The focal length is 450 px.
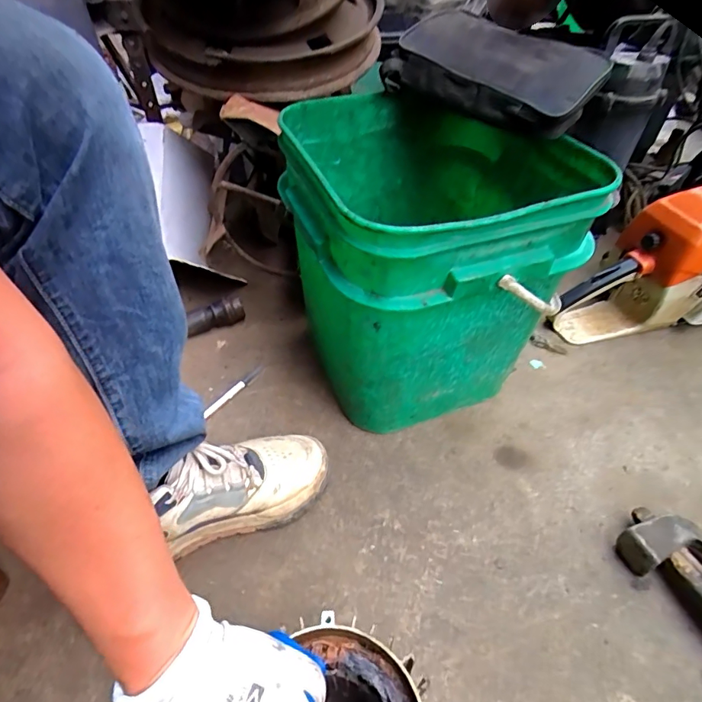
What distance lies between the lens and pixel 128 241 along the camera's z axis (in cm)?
32.0

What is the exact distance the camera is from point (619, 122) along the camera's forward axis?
0.671 metres

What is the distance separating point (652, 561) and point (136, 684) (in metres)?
0.466

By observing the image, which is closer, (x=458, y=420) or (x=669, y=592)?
(x=669, y=592)

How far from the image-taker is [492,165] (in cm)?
57.1

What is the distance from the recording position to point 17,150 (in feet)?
0.815

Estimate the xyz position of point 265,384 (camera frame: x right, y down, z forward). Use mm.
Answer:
(-131, 51, 689)

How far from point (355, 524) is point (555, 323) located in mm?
432

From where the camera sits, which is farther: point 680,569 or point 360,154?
point 360,154

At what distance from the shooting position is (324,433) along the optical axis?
626 millimetres

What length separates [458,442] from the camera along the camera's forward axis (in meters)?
0.600

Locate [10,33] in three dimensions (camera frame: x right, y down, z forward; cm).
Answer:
(-17.8, -16.5, 23.6)

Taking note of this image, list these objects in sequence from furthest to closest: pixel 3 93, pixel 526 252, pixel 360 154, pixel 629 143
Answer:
pixel 629 143, pixel 360 154, pixel 526 252, pixel 3 93

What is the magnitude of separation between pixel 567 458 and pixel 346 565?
304mm

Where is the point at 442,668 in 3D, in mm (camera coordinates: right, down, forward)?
(88, 304, 433)

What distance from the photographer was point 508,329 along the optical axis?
0.505 m

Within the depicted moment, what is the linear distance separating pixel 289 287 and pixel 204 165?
25.3 centimetres

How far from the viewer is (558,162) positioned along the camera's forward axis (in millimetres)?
450

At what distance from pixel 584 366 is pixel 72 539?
0.644m

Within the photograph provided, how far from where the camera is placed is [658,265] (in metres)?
0.611

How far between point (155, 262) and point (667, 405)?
0.636 m

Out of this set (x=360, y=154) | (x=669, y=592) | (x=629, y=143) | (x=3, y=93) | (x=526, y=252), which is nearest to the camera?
(x=3, y=93)

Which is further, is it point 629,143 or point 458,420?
point 629,143
